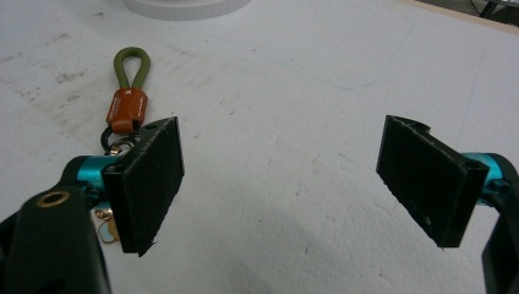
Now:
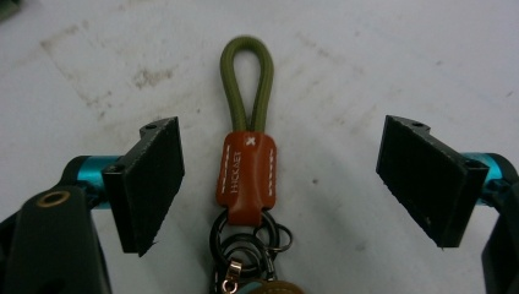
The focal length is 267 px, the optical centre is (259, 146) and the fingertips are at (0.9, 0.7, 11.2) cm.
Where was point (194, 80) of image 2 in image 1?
[99, 75]
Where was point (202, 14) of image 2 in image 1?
[105, 41]
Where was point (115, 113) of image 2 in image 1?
[42, 97]
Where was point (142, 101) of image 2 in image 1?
[62, 89]
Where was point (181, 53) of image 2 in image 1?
[91, 62]
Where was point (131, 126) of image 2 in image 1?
[53, 103]
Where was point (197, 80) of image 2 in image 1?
[101, 75]
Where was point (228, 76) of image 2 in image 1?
[119, 69]
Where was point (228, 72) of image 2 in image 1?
[119, 68]
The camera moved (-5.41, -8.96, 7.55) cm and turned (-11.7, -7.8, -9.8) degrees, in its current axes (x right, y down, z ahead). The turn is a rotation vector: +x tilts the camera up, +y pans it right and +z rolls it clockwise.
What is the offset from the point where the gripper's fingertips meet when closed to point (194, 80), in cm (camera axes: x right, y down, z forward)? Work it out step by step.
In image 1: (99, 75)
Lens distortion: small
Corrected for the turn = (99, 75) rotated by (11.7, 7.8, 9.8) degrees = (152, -5)
Disparity in y = -5 − 80 = -85 px
Pixels from centre = -5 − 146 = -151 px
Depth = (focal length × move down − pixels from centre × move ahead) / disparity = (267 × (-8.96) − (-151) × 7.55) / (-85) = (-2392.32 − (-1140.05)) / (-85) = -1252.27 / (-85) = 14.7 cm
Right of the camera = (x − centre x) × depth / focal length = (194 − 259) × 14.7 / 267 = -3.6 cm
Down from the camera = (y − centre y) × depth / focal length = (80 − 146) × 14.7 / 267 = -3.6 cm
From the fingertips = (right, down, depth) − fingertips = (-3.6, -3.6, 14.7) − (0.9, 0.7, 11.2) = (-4.5, -4.3, 3.5) cm
If I closed now, would that point be between the fingertips? no
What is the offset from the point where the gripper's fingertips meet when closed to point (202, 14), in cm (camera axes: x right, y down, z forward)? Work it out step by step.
In image 1: (105, 41)
Lens distortion: small
Corrected for the turn = (105, 41) rotated by (11.7, 7.8, 9.8) degrees = (161, -43)
Disparity in y = -43 − 14 = -57 px
Pixels from centre = -43 − 146 = -189 px
Depth = (focal length × move down − pixels from centre × move ahead) / disparity = (267 × (-8.96) − (-189) × 7.55) / (-57) = (-2392.32 − (-1426.95)) / (-57) = -965.37 / (-57) = 16.9 cm
Right of the camera = (x − centre x) × depth / focal length = (202 − 259) × 16.9 / 267 = -3.6 cm
Down from the camera = (y − centre y) × depth / focal length = (14 − 146) × 16.9 / 267 = -8.4 cm
From the fingertips = (right, down, depth) − fingertips = (-3.6, -8.4, 16.9) − (0.9, 0.7, 11.2) = (-4.5, -9.1, 5.7) cm
If I closed now, would that point be between the fingertips? no
